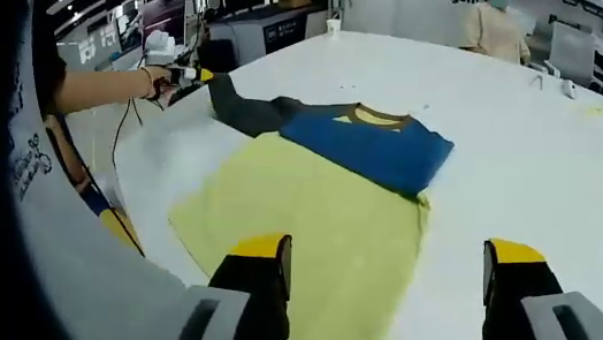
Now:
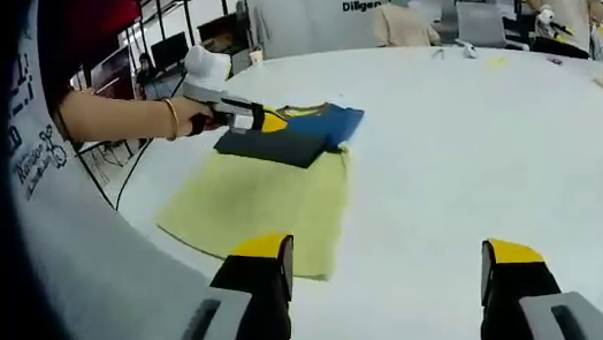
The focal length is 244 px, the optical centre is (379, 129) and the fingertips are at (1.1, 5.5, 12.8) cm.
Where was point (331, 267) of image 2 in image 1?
out of view
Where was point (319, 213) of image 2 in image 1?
[373, 286]
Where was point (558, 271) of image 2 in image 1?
out of view
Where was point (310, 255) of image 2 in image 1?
[349, 339]
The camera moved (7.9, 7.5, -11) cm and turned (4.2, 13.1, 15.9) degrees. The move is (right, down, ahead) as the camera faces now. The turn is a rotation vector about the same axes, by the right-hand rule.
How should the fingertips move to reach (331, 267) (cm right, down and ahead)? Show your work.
In image 1: out of view, so can't triangulate
Estimated depth ≈ 25.4 cm
Right of the camera ≈ -5.8 cm
Down from the camera ≈ 16.4 cm
Offset = (right, down, depth) - fingertips = (-5.8, 16.4, 25.4) - (1.1, 5.5, 12.8) = (-6.9, 10.9, 12.6) cm
Is that point where the fingertips would close? no
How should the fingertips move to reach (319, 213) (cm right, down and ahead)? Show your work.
In image 1: (373, 286)
Lens distortion: too large to triangulate
Estimated depth ≈ 32.8 cm
Right of the camera ≈ -8.7 cm
Down from the camera ≈ 12.1 cm
Offset = (right, down, depth) - fingertips = (-8.7, 12.1, 32.8) - (1.1, 5.5, 12.8) = (-9.8, 6.6, 20.0) cm
Is that point where the fingertips would close? no
